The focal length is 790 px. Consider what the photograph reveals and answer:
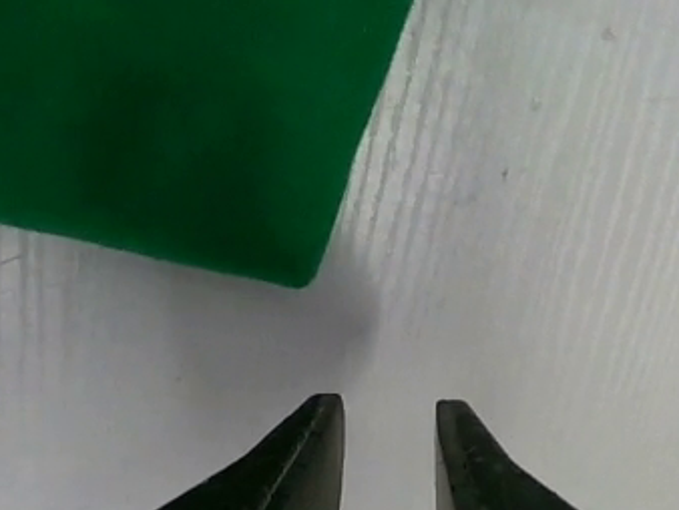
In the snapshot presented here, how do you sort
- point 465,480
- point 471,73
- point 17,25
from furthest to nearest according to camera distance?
point 471,73
point 17,25
point 465,480

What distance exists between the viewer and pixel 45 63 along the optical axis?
0.461 ft

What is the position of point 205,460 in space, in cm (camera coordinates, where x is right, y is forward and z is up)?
(-3.0, 17.6, -4.6)

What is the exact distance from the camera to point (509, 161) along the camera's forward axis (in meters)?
0.167

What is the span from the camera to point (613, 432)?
0.650 ft

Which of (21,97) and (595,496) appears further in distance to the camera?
(595,496)

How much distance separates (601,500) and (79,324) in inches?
5.59

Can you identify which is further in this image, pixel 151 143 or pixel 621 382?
pixel 621 382

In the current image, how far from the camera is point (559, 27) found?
16.0 cm

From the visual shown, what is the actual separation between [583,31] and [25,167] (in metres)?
0.111

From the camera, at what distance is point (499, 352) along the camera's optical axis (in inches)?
7.19

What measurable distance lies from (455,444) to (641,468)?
0.116 meters

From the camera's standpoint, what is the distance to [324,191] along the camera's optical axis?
0.160m

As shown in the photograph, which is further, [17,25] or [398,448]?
[398,448]

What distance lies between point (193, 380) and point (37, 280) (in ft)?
0.121

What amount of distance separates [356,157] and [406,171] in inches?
0.43

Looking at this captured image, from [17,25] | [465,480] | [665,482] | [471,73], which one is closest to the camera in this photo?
[465,480]

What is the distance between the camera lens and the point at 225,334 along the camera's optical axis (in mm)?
167

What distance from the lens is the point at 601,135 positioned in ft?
0.556

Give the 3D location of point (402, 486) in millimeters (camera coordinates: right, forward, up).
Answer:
(16, 190, -57)

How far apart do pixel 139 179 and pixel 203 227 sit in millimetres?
15

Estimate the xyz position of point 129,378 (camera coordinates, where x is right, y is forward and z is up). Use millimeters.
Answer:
(-43, 166, -26)

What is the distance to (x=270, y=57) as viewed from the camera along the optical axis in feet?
0.485
